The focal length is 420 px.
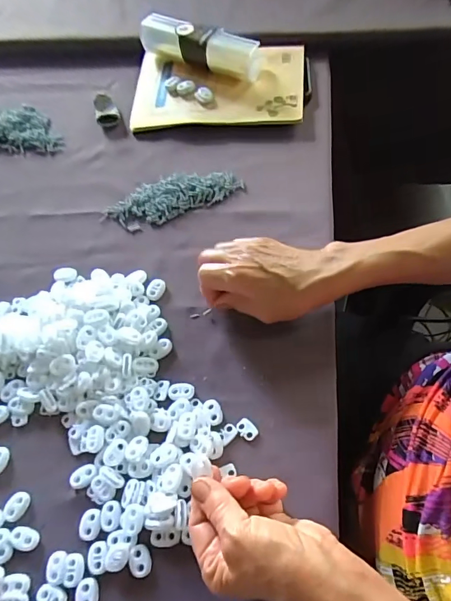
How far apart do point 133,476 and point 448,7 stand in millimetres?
685

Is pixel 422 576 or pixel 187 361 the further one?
pixel 187 361

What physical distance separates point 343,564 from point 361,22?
2.056ft

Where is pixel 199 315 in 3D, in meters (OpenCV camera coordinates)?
(-0.020, 0.018, 0.411)

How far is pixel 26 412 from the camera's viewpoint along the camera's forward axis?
0.39 metres

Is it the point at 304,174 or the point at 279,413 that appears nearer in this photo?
the point at 279,413

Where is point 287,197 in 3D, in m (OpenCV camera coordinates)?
(0.073, -0.108, 0.465)

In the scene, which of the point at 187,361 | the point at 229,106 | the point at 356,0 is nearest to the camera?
the point at 187,361

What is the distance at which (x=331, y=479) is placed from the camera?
311 millimetres

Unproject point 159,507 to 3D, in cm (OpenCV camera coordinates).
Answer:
(-4.7, 16.1, 31.8)

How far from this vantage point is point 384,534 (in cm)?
28.6

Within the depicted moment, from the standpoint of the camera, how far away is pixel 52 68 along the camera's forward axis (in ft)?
2.13

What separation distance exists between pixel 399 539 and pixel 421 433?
77 millimetres

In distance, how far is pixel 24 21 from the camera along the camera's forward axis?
689 millimetres

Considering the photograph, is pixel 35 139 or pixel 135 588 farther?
pixel 35 139

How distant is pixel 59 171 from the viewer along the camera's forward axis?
1.797 ft

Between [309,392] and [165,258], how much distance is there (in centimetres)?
20.7

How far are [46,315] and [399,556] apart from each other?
36.8 cm

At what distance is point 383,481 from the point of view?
30.6 centimetres

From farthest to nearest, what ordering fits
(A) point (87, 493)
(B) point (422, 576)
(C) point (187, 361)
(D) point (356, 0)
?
(D) point (356, 0), (C) point (187, 361), (A) point (87, 493), (B) point (422, 576)

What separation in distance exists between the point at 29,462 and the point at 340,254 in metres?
0.32

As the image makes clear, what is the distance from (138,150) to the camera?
547mm

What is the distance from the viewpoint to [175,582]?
30.0 cm
